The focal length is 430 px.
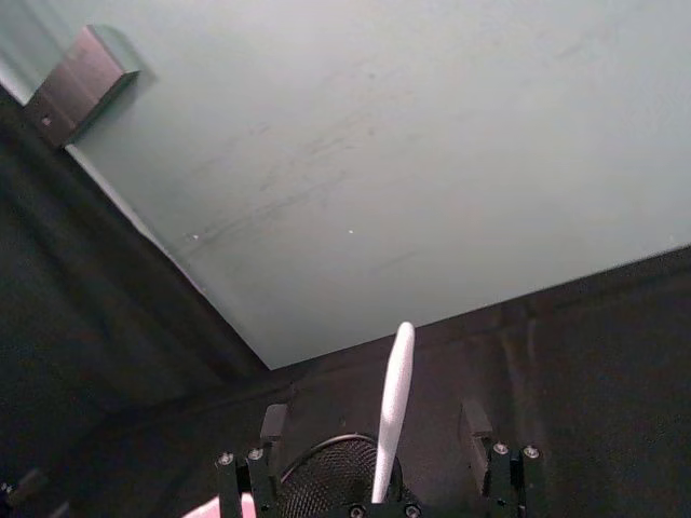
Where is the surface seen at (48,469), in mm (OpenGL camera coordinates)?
(-561, -398, -796)

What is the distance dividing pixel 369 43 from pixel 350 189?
0.237 m

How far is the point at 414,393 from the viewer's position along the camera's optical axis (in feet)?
1.305

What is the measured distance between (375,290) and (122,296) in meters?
0.546

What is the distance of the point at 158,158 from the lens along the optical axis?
0.837 metres

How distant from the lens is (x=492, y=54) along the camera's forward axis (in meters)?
0.589

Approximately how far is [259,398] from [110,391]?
0.518m

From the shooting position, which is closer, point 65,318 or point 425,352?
point 425,352

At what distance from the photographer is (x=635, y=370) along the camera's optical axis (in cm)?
29.0

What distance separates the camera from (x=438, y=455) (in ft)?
1.087

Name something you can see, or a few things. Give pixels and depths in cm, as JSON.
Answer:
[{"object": "spoon", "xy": [393, 398], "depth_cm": 17.4}]

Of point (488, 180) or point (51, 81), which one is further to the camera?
point (51, 81)

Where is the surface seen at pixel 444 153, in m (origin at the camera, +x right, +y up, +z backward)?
(0.159, 0.170, -0.680)

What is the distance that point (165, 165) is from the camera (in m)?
0.841

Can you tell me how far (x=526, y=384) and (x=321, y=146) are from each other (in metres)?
0.527

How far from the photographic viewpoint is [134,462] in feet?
2.025

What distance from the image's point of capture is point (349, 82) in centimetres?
66.1

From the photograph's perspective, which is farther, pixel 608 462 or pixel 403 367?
pixel 608 462
